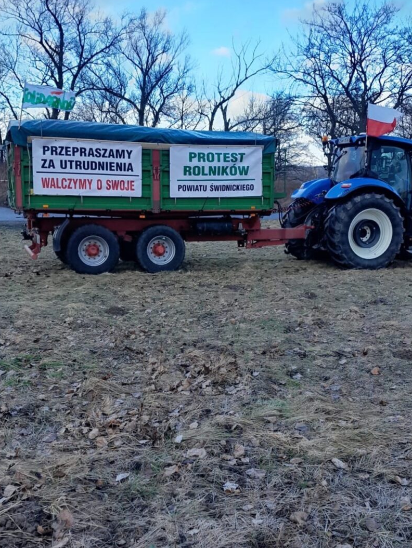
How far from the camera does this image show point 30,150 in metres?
9.38

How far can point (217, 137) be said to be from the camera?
410 inches

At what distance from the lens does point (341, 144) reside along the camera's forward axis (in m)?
11.0

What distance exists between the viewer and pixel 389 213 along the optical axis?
1040cm

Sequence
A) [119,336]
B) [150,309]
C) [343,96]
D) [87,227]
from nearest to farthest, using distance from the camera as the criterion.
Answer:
[119,336]
[150,309]
[87,227]
[343,96]

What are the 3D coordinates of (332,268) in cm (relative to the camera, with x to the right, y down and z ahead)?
(243, -11, 1089)

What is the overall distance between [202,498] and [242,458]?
0.50 meters

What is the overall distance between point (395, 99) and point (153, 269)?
3010cm

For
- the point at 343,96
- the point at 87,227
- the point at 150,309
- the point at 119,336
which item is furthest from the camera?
the point at 343,96

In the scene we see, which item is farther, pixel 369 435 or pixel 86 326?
pixel 86 326

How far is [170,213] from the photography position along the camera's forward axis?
1049cm

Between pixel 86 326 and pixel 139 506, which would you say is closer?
pixel 139 506

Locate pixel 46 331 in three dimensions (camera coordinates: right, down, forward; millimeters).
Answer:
(-1836, 664, 6430)

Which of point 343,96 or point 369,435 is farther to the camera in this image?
point 343,96

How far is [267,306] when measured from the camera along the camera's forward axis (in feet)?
25.1

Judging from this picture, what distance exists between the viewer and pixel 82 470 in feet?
11.5

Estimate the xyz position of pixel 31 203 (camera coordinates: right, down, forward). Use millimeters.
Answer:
(-2951, -1188, 9448)

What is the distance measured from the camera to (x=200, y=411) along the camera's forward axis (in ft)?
14.3

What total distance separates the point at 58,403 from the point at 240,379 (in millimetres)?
1550

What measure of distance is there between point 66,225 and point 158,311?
3438 mm

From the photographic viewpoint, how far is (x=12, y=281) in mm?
9567

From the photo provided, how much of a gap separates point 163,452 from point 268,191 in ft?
25.5

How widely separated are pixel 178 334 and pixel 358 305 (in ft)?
8.91
